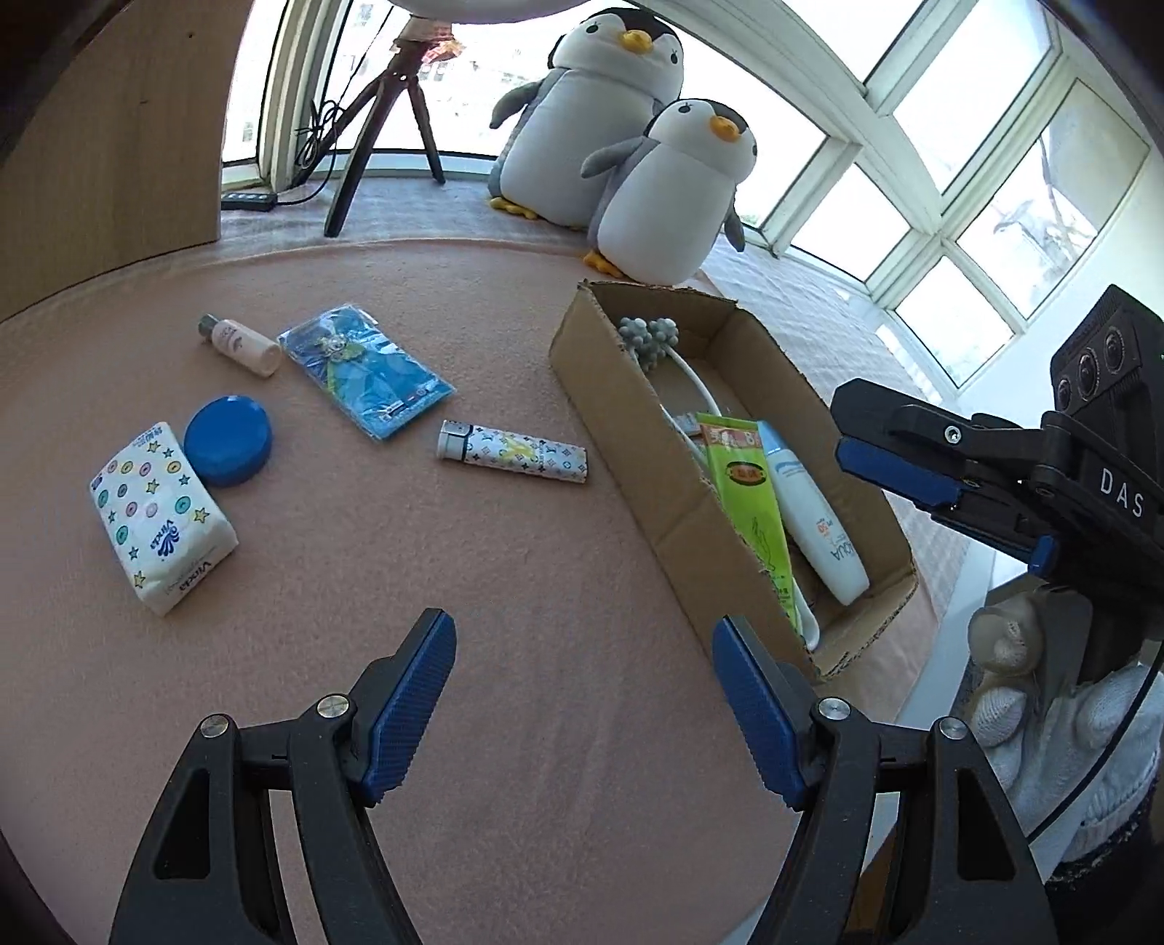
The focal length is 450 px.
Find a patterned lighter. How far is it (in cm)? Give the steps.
Pixel: (513, 453)
Endpoints: (438, 438), (588, 468)
Apparent span = sqrt((588 - 438)^2 + (468 - 438)^2) = 153 px
Actual span ≈ 8.2 cm
Depth = focal length * actual span / apparent span = 450 * 8.2 / 153 = 24.1 cm
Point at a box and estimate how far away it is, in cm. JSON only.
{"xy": [626, 407], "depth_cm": 23.6}
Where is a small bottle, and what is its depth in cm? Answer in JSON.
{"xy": [240, 347], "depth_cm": 18.7}
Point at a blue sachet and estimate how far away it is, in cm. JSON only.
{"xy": [367, 371], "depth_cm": 22.6}
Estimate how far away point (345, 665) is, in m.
0.153
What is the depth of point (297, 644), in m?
0.148
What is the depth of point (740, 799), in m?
0.182
